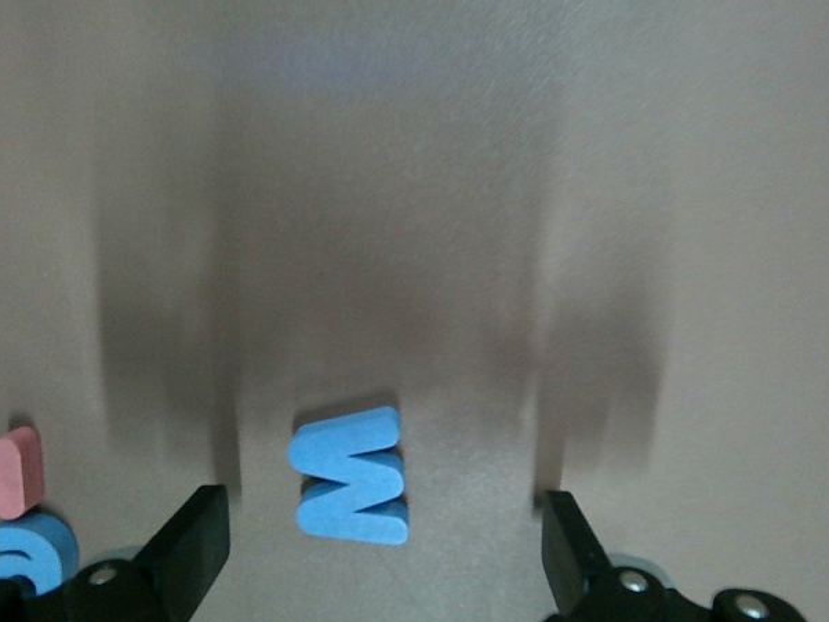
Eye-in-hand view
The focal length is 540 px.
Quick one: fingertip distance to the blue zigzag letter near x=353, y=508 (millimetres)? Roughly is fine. Roughly 19 mm
